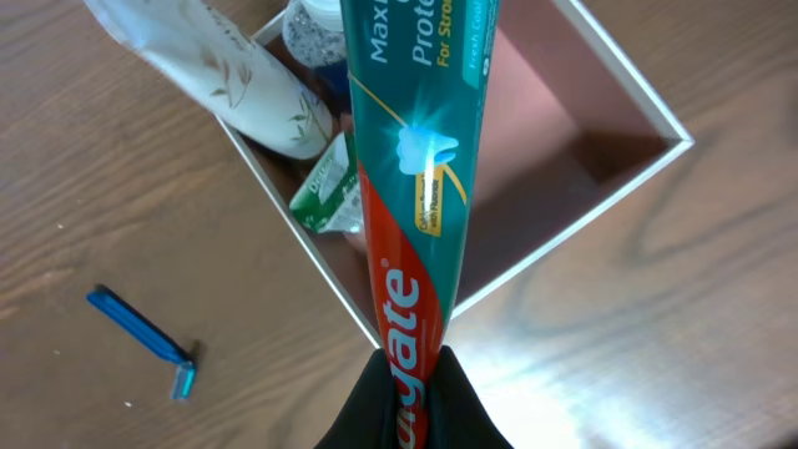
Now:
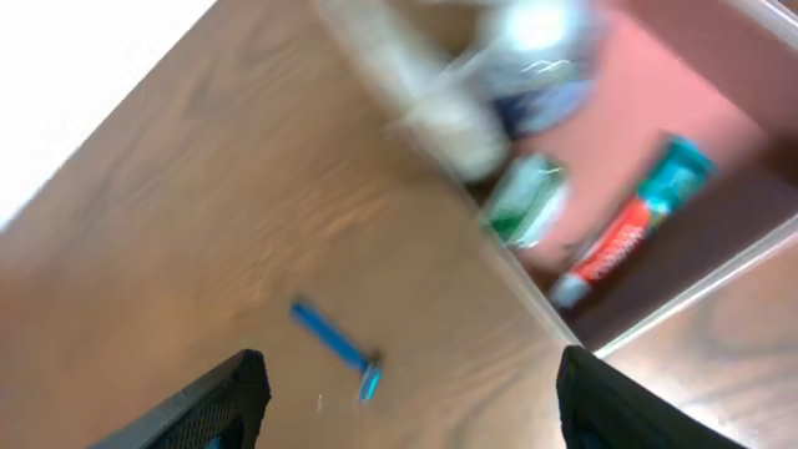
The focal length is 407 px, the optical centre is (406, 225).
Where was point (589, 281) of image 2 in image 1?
hidden
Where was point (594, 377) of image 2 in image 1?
on the gripper
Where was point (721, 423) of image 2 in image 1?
[523, 396]
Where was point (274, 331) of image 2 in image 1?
[70, 324]
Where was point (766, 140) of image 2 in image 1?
[576, 132]
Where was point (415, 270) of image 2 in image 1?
[239, 252]
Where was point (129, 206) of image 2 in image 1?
out of view
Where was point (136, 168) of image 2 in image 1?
out of view
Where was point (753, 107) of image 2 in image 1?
[568, 97]
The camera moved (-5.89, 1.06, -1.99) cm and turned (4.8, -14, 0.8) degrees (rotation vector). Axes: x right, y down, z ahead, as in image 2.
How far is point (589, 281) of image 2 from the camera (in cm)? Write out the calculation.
Same point in image 1: hidden, so can't triangulate
Depth by eye ≈ 30.5 cm
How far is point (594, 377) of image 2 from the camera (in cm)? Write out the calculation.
Same point in image 1: it moves with the camera, so can't triangulate
Depth by eye ≈ 7.9 cm
